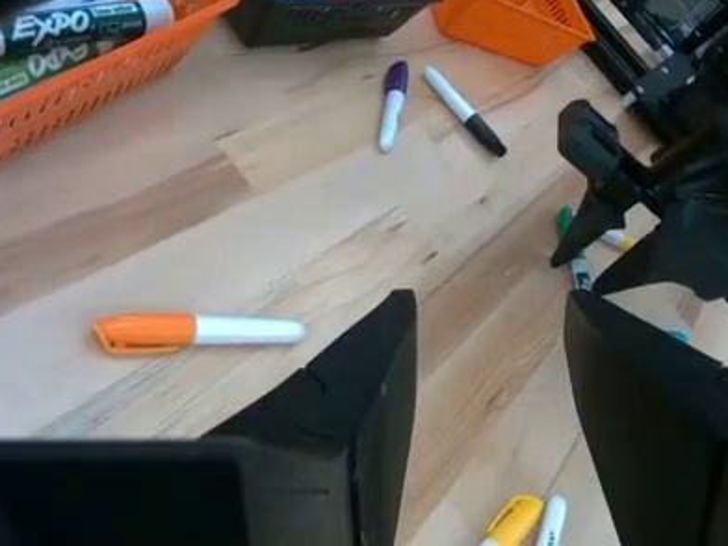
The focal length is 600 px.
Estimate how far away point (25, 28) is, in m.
0.25
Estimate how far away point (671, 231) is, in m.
0.32
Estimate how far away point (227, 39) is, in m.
0.37
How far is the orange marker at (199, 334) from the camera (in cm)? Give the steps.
True size: about 8.6 cm
Endpoints: (97, 334), (303, 334)
Apparent size = 303 - 97 = 206 px
Distance = focal length * true size / apparent size = 600 * 8.6 / 206 = 25.0 cm
